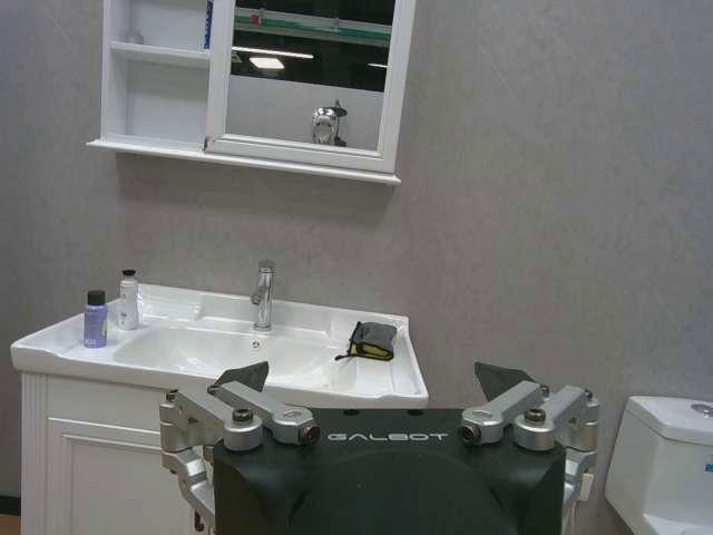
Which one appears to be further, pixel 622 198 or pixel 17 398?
pixel 17 398

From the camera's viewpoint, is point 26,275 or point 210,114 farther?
point 26,275

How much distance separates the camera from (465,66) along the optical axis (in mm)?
1122

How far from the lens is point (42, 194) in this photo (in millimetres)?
1216

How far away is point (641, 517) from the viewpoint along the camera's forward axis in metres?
1.141

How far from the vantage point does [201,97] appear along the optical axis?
1.147m

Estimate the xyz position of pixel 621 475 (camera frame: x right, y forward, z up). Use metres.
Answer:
(0.765, 1.224, -0.582)

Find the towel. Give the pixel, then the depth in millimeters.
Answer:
[370, 340], 1095 millimeters

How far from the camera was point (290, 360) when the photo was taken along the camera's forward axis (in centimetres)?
111.6

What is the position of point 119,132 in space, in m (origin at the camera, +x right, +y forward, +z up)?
(-0.613, 1.147, 0.366)

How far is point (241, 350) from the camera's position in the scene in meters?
1.135

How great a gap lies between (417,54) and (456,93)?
14.2 centimetres

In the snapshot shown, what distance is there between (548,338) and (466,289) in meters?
0.276

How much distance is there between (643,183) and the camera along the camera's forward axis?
3.768 ft

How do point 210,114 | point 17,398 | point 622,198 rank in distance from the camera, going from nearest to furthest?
point 210,114 < point 622,198 < point 17,398

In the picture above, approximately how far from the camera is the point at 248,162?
3.506 feet

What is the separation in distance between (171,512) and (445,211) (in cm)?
94.6

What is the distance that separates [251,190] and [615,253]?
3.315 feet
